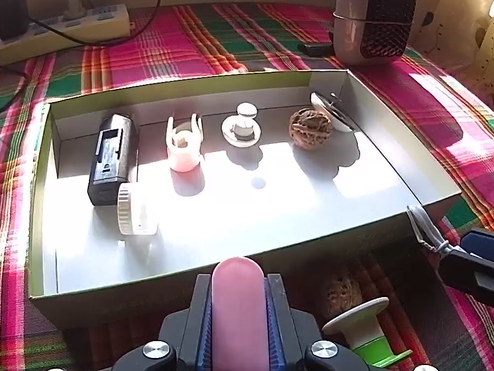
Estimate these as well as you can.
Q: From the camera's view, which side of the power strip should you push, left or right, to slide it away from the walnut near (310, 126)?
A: right
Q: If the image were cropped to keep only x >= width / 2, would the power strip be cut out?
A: yes
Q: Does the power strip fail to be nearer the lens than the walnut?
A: yes
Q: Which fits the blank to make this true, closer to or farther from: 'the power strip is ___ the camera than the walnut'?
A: farther from
